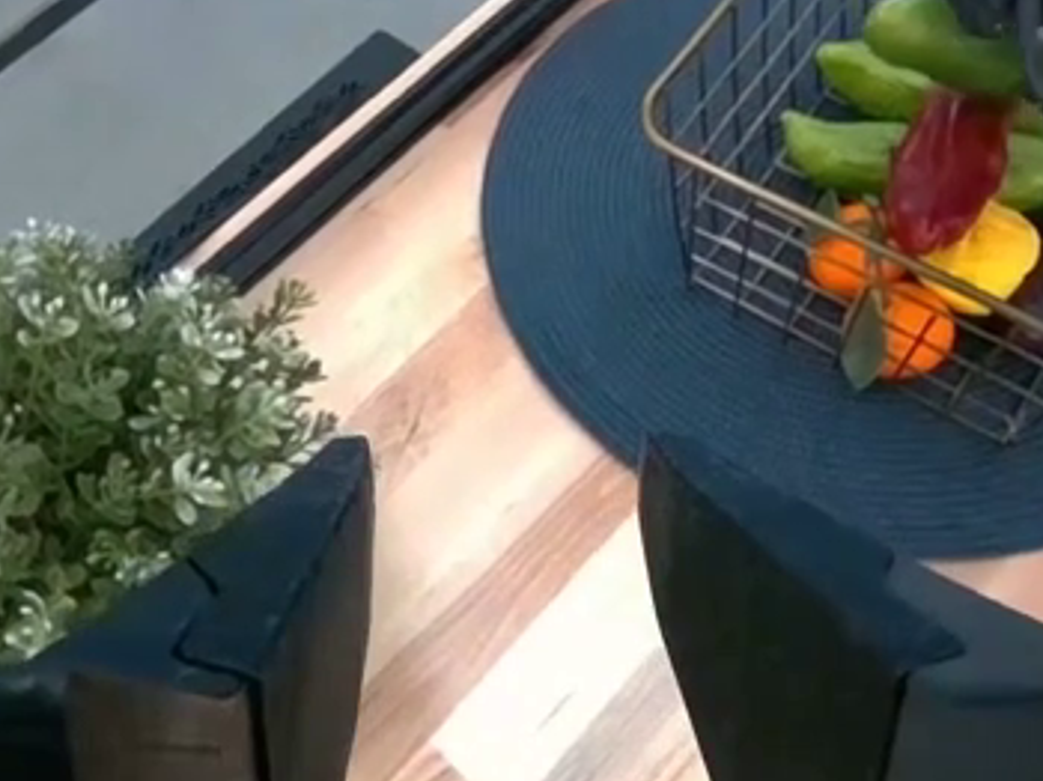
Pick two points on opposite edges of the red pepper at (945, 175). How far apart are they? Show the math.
Actual size ~ 4.4 cm
Edge pixels: (896, 163), (997, 188)
Size in pixels = sqrt((997 - 896)**2 + (188 - 163)**2) = 104 px
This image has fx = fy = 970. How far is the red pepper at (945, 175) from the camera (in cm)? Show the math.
Distance = focal length * actual size / size in pixels = 970 * 4.4 / 104 = 41.0 cm
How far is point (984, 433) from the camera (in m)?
0.427
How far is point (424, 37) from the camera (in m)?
1.765
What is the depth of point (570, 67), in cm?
56.5
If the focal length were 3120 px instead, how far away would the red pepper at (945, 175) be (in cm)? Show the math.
Distance = focal length * actual size / size in pixels = 3120 * 4.4 / 104 = 132.0 cm
